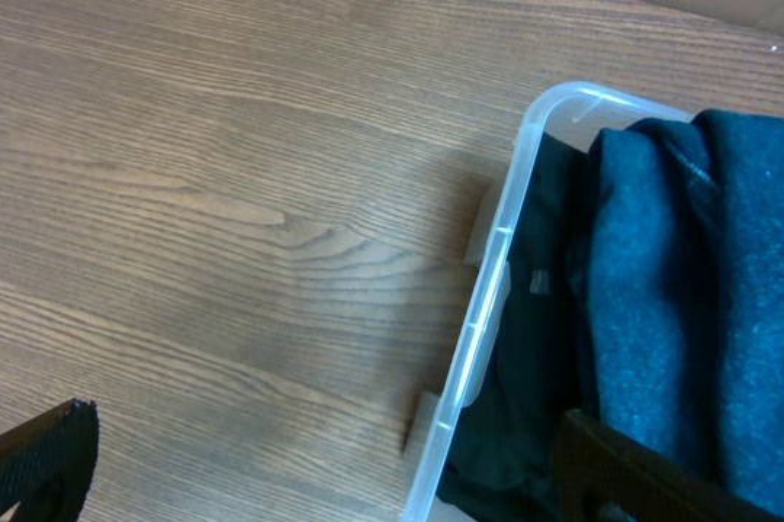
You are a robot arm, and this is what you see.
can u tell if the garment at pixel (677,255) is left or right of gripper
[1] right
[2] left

1

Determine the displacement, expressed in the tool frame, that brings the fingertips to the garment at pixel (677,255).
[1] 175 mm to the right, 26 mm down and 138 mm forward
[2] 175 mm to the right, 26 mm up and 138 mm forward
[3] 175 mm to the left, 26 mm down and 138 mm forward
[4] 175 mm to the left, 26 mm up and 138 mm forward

1

